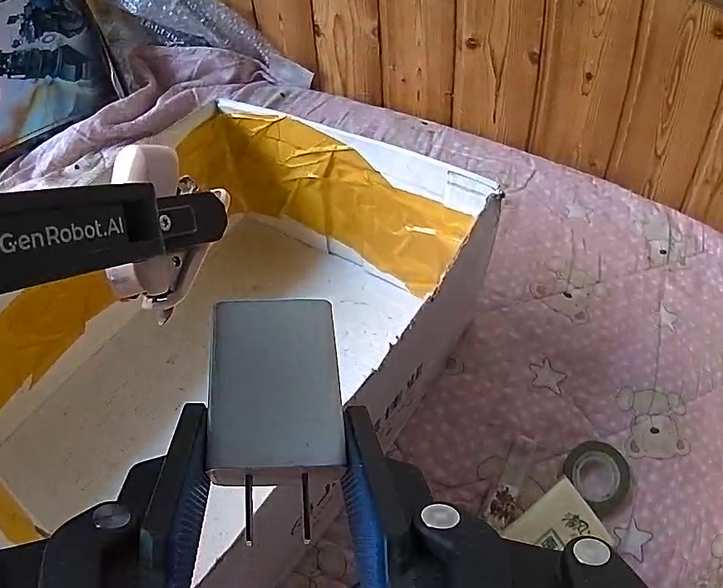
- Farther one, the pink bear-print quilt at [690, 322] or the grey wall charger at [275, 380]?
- the pink bear-print quilt
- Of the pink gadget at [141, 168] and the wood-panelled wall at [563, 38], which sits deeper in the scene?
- the wood-panelled wall
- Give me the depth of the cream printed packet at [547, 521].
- about 0.242m
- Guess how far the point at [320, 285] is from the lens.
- about 0.391m
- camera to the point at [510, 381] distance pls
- about 0.335m
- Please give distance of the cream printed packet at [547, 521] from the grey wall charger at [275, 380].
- about 0.204m
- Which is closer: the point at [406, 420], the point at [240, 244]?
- the point at [406, 420]
